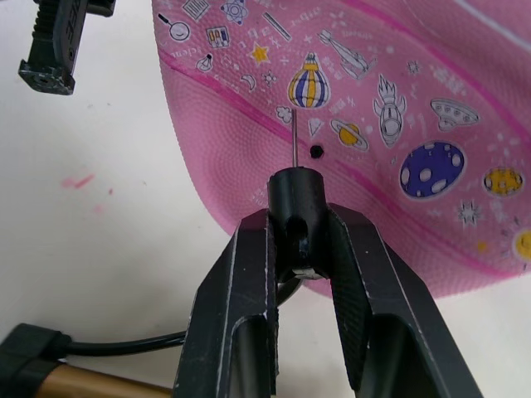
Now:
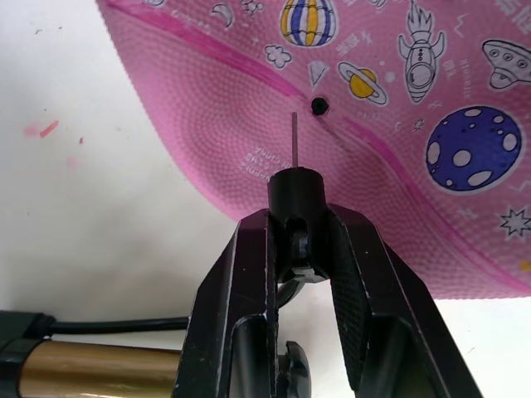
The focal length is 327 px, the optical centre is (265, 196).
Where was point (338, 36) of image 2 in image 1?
[330, 100]
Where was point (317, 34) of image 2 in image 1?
[315, 99]
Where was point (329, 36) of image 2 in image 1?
[324, 100]
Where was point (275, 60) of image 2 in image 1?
[283, 117]
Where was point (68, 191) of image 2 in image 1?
[93, 235]
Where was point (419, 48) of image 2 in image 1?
[388, 108]
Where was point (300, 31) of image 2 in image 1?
[303, 96]
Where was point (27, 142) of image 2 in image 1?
[64, 192]
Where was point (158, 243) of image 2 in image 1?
[170, 283]
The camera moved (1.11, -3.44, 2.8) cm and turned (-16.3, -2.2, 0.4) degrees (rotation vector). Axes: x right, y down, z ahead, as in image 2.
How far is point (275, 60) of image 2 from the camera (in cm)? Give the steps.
Match in image 1: (283, 117)
Lens distortion: small
Corrected for the turn = (283, 117) rotated by (16.3, 2.2, -0.4) degrees = (298, 7)
Shift in y = 7 − 60 = -53 px
Pixels from centre = 7 − 196 = -189 px
Depth = (focal length × move down − pixels from centre × move ahead) / shift = (327 × (-3.44) − (-189) × 2.8) / (-53) = (-1124.88 − (-529.2)) / (-53) = -595.68 / (-53) = 11.2 cm
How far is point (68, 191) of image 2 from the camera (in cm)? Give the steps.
Match in image 1: (93, 235)
Lens distortion: small
Corrected for the turn = (93, 235) rotated by (16.3, 2.2, -0.4) degrees = (108, 143)
Shift in y = 143 − 191 = -48 px
Pixels from centre = 143 − 196 = -53 px
Depth = (focal length × move down − pixels from centre × move ahead) / shift = (327 × (-3.44) − (-53) × 2.8) / (-48) = (-1124.88 − (-148.4)) / (-48) = -976.48 / (-48) = 20.3 cm
